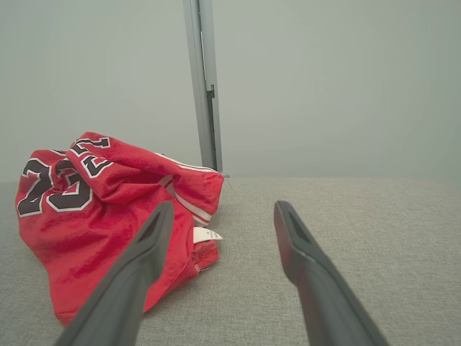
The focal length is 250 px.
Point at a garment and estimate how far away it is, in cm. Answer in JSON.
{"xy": [92, 187], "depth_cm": 24.3}
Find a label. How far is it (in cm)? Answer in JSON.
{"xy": [202, 234], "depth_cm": 26.1}
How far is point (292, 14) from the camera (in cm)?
57.6
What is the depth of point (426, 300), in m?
0.20
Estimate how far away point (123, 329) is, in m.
0.06
